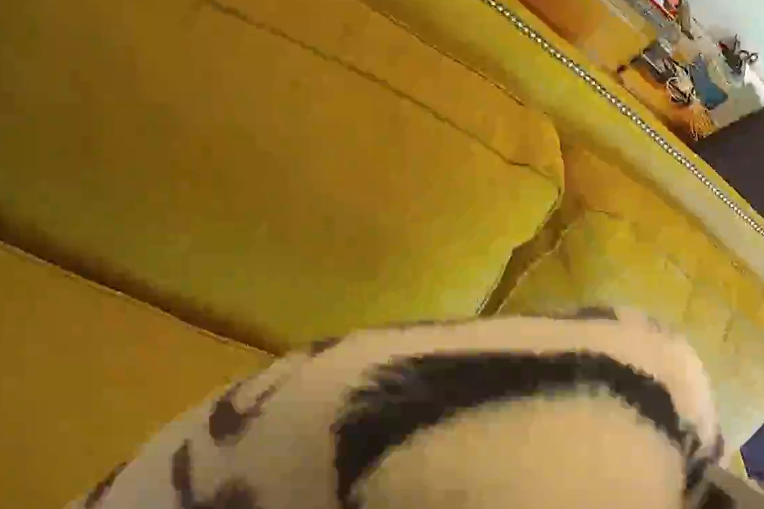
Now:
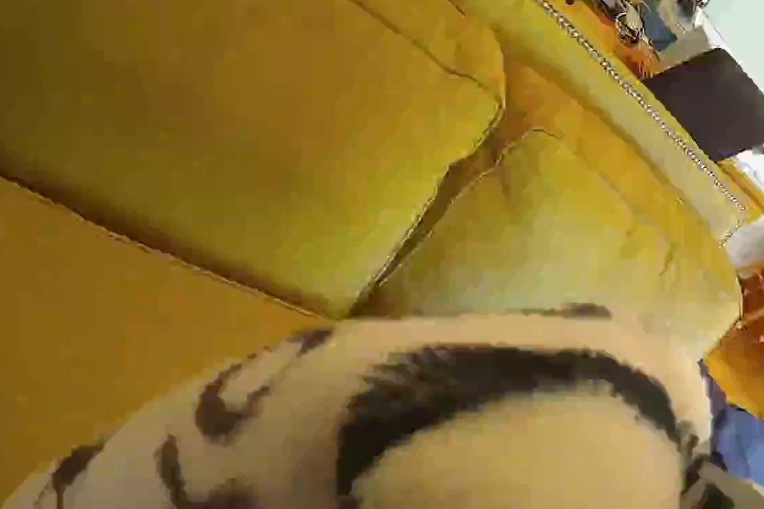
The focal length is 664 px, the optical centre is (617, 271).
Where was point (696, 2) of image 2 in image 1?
[745, 59]
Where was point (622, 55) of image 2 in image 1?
[674, 120]
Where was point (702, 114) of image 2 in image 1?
[755, 171]
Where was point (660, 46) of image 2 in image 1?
[712, 105]
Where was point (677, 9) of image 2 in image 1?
[727, 68]
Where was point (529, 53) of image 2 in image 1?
[584, 136]
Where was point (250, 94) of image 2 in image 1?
[325, 197]
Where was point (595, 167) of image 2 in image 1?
[652, 242]
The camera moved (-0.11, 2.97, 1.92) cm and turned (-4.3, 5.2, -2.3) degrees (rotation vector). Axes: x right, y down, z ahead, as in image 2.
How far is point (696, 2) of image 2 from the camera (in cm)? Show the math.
Same point in image 1: (745, 59)
Lens distortion: small
With the camera's turn undone = (745, 59) rotated by (4.3, -5.2, 2.3) degrees = (695, 10)
Disparity in y = 10 − 2 = 8 px, too small to triangulate
Estimated depth ≈ 246.2 cm
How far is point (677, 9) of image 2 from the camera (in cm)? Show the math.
Same point in image 1: (727, 68)
Lens distortion: small
With the camera's turn undone = (727, 68) rotated by (4.3, -5.2, 2.3) degrees = (677, 18)
Disparity in y = 18 − 9 = 9 px, too small to triangulate
Estimated depth ≈ 238.5 cm
